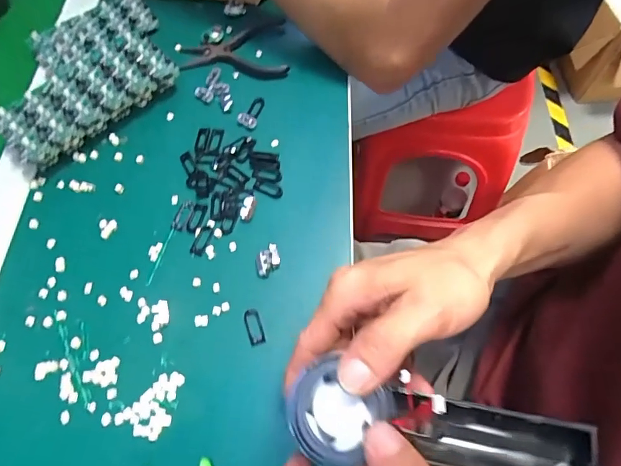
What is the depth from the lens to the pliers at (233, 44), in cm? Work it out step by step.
Edges: (179, 68), (285, 20)
Real size across the view ≈ 12.5 cm
Size in pixels = √((285 - 179)² + (68 - 20)²) = 116 px
Focal length ≈ 420 px
Distance = focal length · real size / size in pixels = 420 · 12.5 / 116 = 45.3 cm
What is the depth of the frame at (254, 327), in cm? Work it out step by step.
Edges: (248, 309), (259, 345)
Real size across the view ≈ 2.9 cm
Size in pixels = √((259 - 248)² + (345 - 309)²) = 38 px
Distance = focal length · real size / size in pixels = 420 · 2.9 / 38 = 32.1 cm
